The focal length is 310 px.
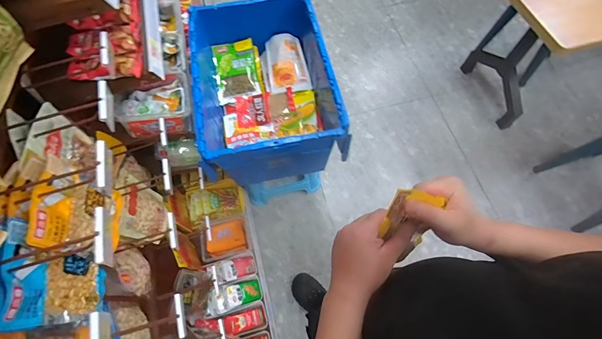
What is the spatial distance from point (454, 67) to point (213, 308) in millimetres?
1736

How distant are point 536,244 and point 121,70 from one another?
824mm

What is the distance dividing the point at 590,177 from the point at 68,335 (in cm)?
207.1

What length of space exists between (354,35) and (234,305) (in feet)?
5.243

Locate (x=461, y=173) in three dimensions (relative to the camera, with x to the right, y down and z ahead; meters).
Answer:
(0.811, 0.020, 1.566)

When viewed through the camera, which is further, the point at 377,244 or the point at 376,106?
the point at 376,106

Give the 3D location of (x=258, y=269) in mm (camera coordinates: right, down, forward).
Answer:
(-167, 395, 1226)

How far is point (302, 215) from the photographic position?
1510 millimetres

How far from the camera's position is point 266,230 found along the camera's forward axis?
4.826 ft

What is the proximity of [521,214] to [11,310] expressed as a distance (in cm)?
179.6

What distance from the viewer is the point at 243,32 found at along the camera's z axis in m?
1.128

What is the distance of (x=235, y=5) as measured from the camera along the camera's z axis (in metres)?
1.045

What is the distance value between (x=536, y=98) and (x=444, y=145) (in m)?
0.578

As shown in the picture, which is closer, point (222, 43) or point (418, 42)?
point (222, 43)

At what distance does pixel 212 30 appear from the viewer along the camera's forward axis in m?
1.098

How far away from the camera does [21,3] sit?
1.788 ft

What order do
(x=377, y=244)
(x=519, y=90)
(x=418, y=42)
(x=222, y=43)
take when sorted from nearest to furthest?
(x=377, y=244) < (x=222, y=43) < (x=519, y=90) < (x=418, y=42)

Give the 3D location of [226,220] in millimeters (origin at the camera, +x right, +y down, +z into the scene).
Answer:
(-302, 204, 1255)

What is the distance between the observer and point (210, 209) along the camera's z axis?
130.8 centimetres

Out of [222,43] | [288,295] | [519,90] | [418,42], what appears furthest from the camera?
[418,42]

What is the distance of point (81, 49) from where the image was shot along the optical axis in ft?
2.266

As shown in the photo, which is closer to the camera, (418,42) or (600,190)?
(600,190)

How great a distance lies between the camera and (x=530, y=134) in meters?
1.629
